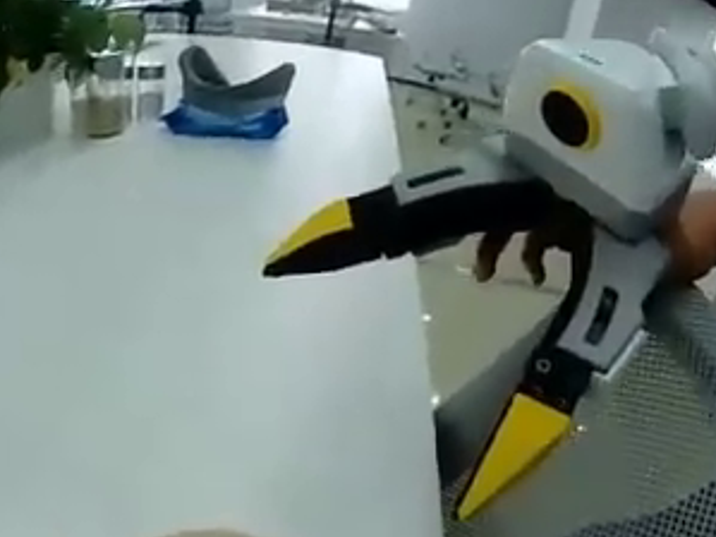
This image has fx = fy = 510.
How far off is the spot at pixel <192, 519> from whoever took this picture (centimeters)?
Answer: ~22.3 cm
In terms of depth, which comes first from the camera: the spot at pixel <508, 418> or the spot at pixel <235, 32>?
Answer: the spot at pixel <508, 418>
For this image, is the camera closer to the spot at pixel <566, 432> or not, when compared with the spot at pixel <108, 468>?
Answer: yes
